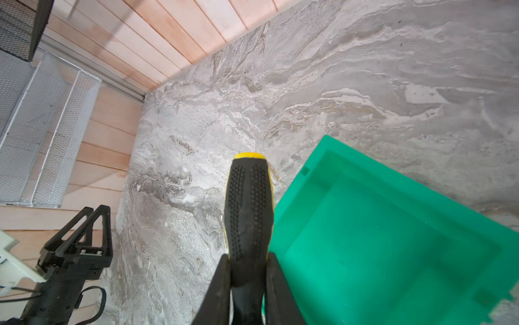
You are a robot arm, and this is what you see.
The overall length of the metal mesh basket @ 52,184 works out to three hundred ten millimetres.
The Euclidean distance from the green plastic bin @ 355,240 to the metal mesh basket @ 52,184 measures five hundred eighty-eight millimetres.
